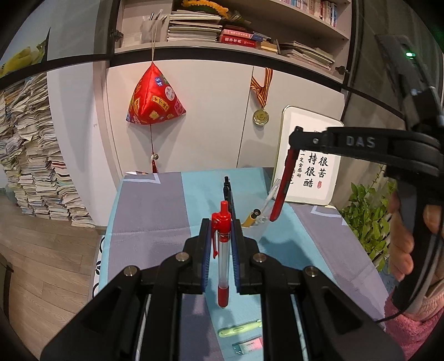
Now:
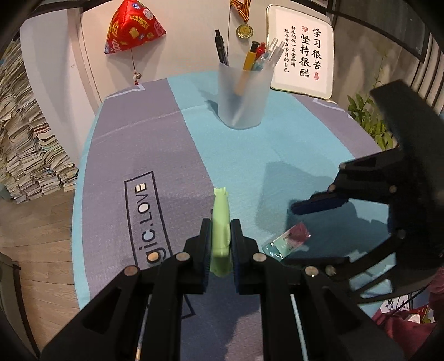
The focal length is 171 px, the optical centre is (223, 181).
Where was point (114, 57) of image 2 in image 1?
[134, 126]
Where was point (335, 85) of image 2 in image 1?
[342, 166]
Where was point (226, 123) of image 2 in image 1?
hidden
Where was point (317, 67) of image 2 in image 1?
[321, 175]
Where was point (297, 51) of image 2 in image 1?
[304, 161]
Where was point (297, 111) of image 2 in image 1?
[292, 229]
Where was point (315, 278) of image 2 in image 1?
on the gripper
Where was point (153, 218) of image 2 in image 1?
hidden
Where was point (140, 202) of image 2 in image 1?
hidden
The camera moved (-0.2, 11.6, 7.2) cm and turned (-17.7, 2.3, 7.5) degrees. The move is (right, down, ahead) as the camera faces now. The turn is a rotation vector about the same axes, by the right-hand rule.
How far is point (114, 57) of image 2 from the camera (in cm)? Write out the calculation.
Match in image 1: (134, 126)
Lens distortion: too large to triangulate
Depth by eye ≈ 37.9 cm
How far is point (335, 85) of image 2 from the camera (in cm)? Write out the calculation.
Match in image 1: (342, 166)
Lens distortion: too large to triangulate
Depth by eye ≈ 68.7 cm
